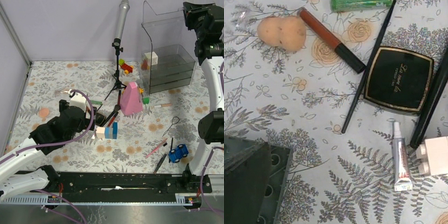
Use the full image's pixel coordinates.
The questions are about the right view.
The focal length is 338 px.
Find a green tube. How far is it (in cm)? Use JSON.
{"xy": [360, 0], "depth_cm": 37.9}
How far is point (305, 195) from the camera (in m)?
0.35
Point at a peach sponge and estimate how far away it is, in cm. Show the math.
Location: (283, 33)
Endpoints: (257, 34), (306, 34)
Apparent span = 306 - 257 = 49 px
Physical span ≈ 5.4 cm
Distance from the camera = focal length × physical span / apparent span = 338 × 5.4 / 49 = 37.2 cm
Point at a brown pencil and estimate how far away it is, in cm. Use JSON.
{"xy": [331, 38], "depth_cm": 37.5}
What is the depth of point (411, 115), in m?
0.36
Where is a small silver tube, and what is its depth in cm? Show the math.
Location: (399, 166)
Endpoints: (399, 124), (403, 190)
Apparent span = √((403 - 399)² + (190 - 124)²) = 66 px
Physical span ≈ 6.8 cm
Distance from the camera = focal length × physical span / apparent span = 338 × 6.8 / 66 = 34.8 cm
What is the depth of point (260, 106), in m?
0.38
